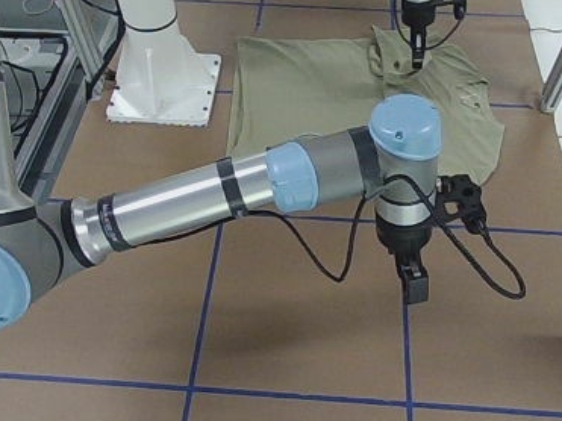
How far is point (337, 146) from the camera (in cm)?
60.2
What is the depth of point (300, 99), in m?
1.473
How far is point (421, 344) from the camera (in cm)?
107.7
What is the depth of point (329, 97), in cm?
147.1
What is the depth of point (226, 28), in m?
1.647
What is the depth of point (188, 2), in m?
1.728
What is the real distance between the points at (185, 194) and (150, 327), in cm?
46.3
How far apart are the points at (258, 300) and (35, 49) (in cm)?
227.4
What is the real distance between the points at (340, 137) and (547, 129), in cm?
100.1
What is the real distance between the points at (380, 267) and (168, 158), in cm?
57.5
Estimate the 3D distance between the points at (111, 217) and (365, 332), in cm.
56.6
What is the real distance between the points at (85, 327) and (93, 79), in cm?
68.1
